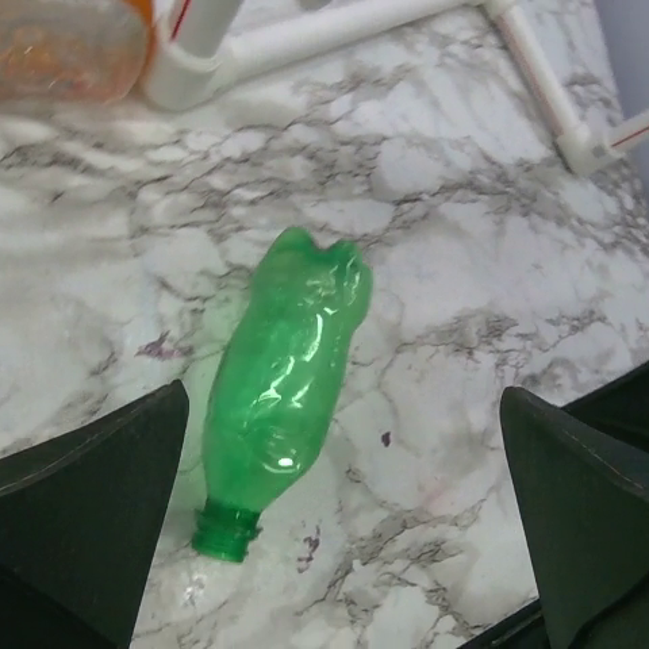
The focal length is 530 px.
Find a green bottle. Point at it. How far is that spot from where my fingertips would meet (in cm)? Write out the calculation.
Where the fingertips would meet: at (342, 398), depth ≈ 14.9 cm
Green bottle: at (284, 372), depth ≈ 24.6 cm
Ahead = object depth - fingertip depth = 24.6 - 14.9 = 9.7 cm
Right of the fingertips ≈ -3.1 cm
Down from the fingertips ≈ 0.0 cm
Straight-line distance = sqrt(ahead^2 + right^2 + down^2) = sqrt(9.7^2 + (-3.1)^2 + 0.0^2) = 10.2 cm
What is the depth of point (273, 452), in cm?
24.4
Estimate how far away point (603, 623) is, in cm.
8.8
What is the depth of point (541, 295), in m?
0.47
